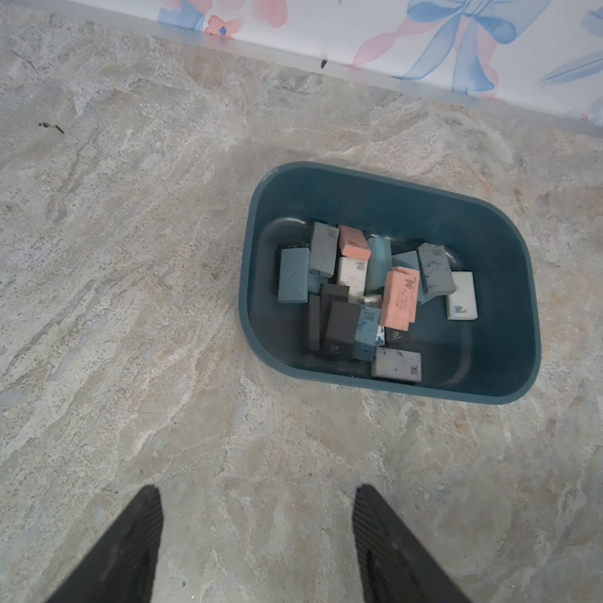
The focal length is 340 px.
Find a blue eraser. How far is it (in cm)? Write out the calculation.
Location: (295, 258)
Edge pixels: (292, 303), (295, 248)
Size in pixels = √((295 - 292)² + (303 - 248)²) = 55 px
Real size ≈ 4.6 cm
Distance = focal length · real size / size in pixels = 340 · 4.6 / 55 = 28.4 cm
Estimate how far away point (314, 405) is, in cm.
29.4
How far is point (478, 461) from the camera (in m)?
0.307
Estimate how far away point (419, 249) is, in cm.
31.9
